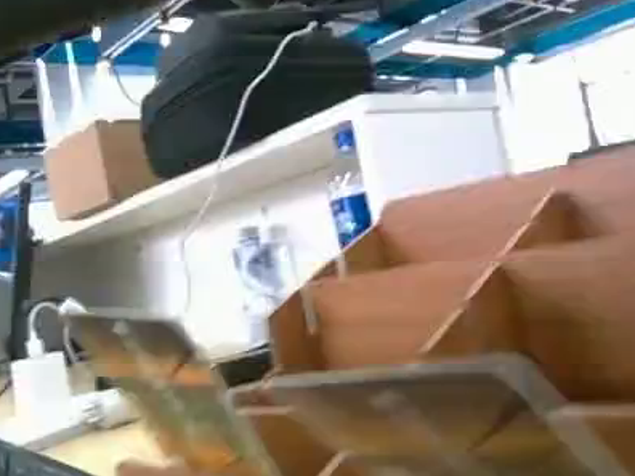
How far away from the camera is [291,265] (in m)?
0.949

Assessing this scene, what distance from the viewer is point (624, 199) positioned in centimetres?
25.9

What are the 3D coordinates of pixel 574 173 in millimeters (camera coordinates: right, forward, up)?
(106, 274, 26)

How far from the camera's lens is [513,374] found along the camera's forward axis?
0.100 metres

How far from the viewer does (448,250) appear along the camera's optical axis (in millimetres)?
334

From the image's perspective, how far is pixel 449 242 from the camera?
33.2 centimetres

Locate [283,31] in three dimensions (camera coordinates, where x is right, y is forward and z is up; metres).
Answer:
(-0.037, 0.775, 0.231)

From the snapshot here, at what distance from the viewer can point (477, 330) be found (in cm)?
23.1

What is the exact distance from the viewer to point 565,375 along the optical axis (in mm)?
234

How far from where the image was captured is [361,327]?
30.9cm

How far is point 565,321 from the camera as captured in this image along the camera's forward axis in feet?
0.759

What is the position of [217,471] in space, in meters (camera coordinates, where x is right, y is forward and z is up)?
(-0.030, 0.217, -0.072)
